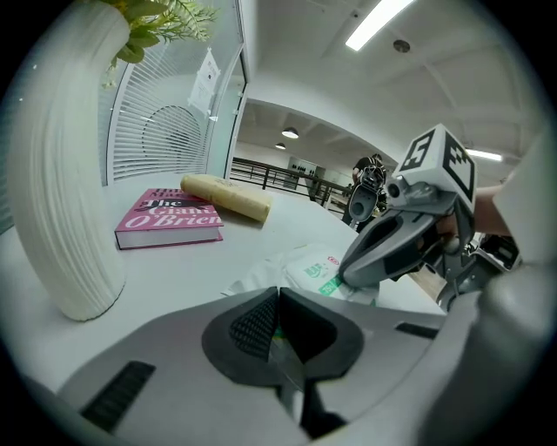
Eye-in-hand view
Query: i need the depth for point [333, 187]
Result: 2.75 m
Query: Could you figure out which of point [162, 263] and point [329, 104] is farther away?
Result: point [329, 104]
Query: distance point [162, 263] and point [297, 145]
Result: 4.23 m
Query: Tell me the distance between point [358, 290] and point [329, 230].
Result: 0.31 m
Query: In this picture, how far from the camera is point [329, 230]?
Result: 0.40 m
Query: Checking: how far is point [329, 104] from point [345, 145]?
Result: 1.80 m
